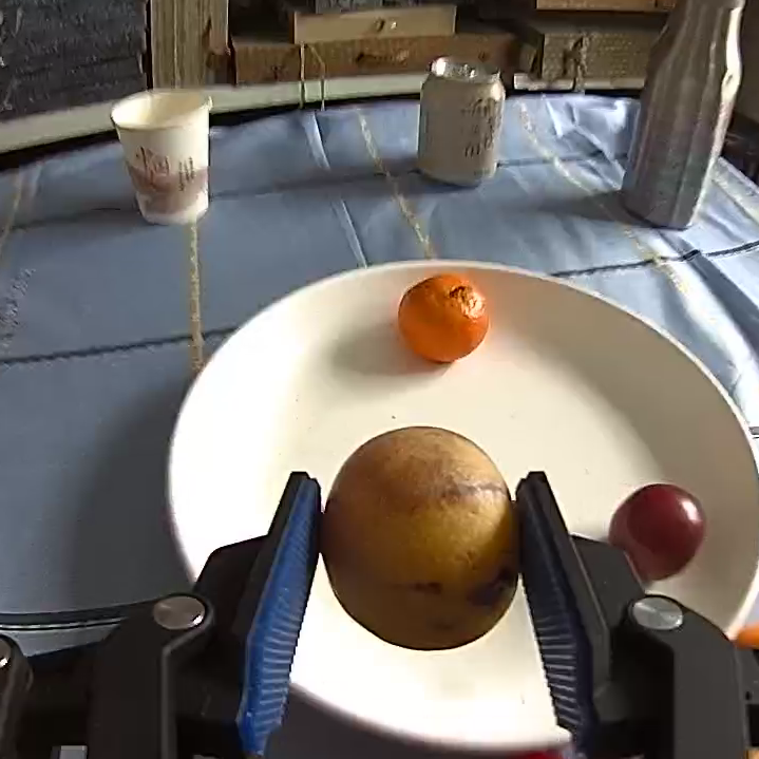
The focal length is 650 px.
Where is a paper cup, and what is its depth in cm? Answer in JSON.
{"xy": [163, 129], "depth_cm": 39.1}
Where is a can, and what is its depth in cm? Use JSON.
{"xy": [462, 100], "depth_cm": 46.2}
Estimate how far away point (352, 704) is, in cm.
17.6
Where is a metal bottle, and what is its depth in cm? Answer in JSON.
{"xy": [690, 81], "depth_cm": 42.0}
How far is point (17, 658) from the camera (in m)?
0.063
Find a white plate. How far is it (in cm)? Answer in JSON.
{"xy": [580, 391], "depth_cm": 33.1}
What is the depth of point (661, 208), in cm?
48.1
